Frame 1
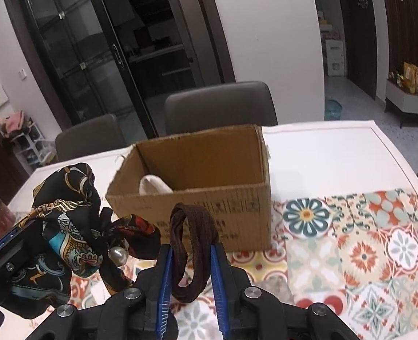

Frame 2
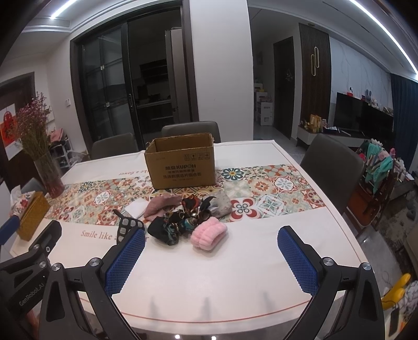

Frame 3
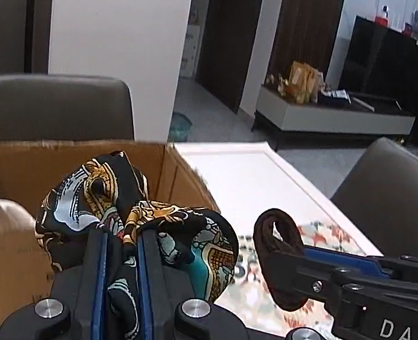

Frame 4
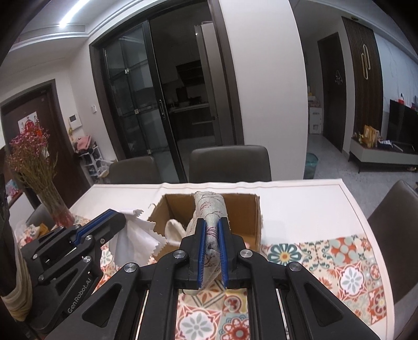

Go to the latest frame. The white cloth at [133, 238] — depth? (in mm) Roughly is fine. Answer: 151
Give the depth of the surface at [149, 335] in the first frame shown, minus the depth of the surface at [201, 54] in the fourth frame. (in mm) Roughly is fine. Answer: -1157
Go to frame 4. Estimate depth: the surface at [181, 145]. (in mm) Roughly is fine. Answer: 3304
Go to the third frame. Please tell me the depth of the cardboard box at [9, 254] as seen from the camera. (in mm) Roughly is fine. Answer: 258
